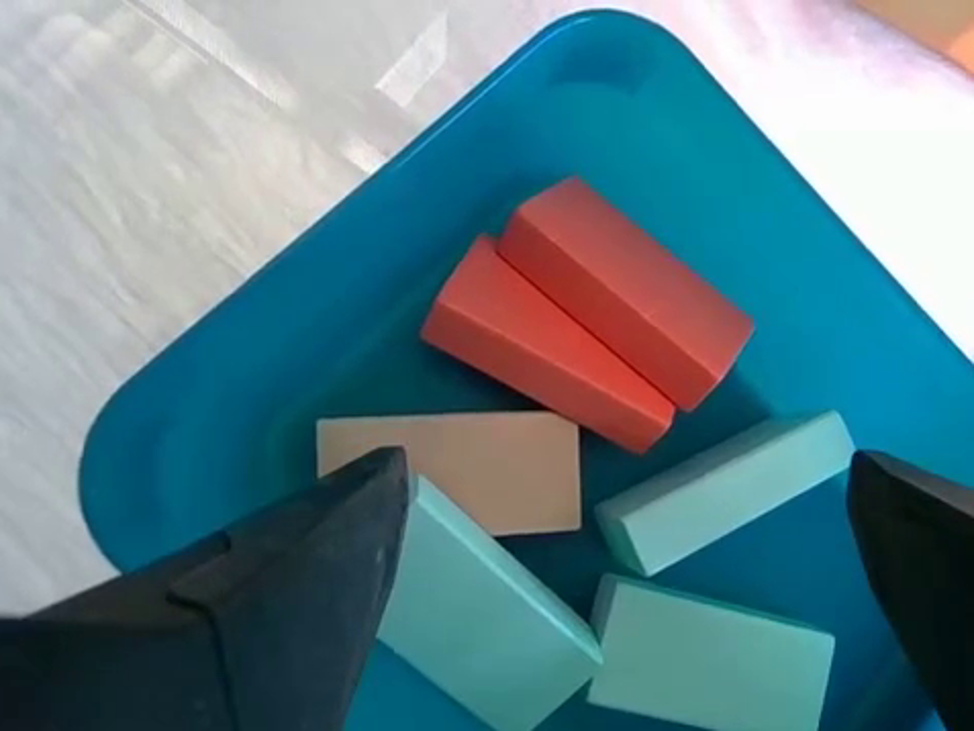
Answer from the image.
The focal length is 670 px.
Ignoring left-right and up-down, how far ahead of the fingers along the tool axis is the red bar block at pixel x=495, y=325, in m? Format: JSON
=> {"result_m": 0.045}
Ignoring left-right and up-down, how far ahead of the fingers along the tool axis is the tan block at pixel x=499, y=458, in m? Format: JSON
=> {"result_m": 0.042}
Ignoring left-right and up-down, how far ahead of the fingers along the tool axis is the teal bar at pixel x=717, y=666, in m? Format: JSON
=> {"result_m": 0.030}
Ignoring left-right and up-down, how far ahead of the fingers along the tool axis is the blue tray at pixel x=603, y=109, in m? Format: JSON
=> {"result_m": 0.053}
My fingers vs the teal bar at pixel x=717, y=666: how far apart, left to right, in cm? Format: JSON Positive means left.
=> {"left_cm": -2.5}
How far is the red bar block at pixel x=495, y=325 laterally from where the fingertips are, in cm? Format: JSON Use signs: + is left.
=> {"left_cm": 2.8}
